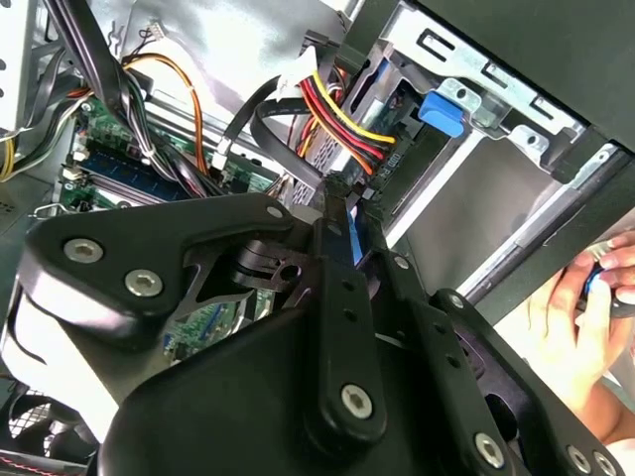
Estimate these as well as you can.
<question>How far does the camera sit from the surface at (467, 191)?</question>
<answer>10 in.</answer>
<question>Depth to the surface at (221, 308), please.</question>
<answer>15 in.</answer>
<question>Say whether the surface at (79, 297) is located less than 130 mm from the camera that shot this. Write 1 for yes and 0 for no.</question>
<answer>1</answer>
